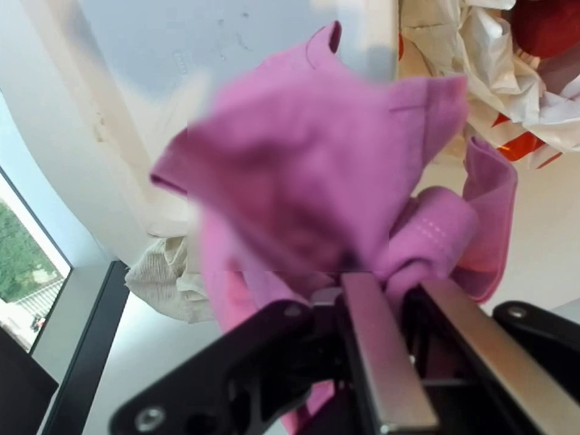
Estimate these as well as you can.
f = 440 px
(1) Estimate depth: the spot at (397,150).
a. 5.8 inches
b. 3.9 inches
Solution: a.
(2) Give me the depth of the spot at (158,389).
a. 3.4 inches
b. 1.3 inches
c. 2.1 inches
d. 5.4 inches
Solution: a.
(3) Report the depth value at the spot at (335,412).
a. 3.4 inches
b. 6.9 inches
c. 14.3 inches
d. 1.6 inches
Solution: a.
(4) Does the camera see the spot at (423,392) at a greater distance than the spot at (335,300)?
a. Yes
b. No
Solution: b.
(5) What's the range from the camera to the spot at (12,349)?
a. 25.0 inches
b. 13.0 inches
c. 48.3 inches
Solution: c.
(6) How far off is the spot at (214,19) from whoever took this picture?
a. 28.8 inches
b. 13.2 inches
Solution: b.
